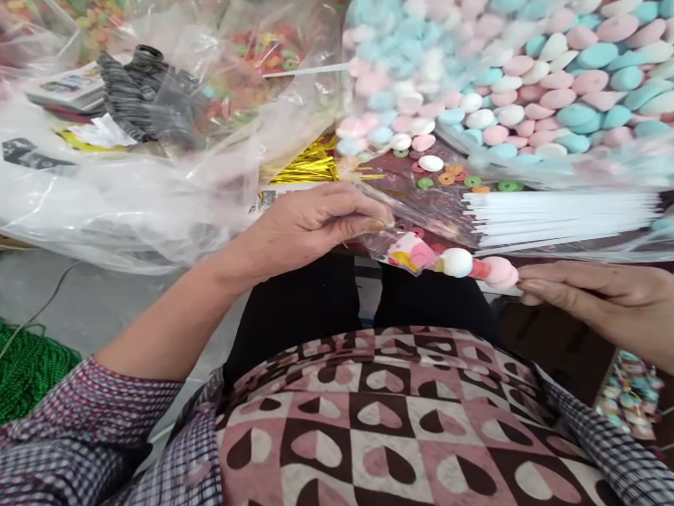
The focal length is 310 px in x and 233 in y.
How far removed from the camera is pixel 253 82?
33.5 cm

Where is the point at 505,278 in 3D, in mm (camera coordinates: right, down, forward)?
(123, 21, 246)

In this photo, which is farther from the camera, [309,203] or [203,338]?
[203,338]

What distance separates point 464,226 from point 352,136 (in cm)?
17.2

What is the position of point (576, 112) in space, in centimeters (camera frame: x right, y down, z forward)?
(21.6, -16.9, 27.3)

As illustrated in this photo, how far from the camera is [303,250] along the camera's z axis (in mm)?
215

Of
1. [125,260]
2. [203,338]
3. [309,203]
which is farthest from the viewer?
[125,260]

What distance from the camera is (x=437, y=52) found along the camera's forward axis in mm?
276

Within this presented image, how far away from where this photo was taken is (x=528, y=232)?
325mm

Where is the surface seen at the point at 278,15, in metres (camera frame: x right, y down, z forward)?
(-0.053, -0.289, 0.239)

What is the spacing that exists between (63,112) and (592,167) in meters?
0.495

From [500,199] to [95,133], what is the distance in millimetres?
410

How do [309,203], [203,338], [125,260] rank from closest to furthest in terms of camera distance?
[309,203] < [203,338] < [125,260]

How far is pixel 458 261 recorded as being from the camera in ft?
0.797

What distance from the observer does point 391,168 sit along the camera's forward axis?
0.341m

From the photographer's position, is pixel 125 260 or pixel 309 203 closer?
pixel 309 203

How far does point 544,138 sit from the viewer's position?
301mm

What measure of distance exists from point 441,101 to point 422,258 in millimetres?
224

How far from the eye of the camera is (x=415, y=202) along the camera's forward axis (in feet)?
1.081

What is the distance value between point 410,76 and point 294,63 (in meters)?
0.133

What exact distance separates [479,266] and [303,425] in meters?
0.179

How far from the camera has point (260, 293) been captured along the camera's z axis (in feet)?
1.411
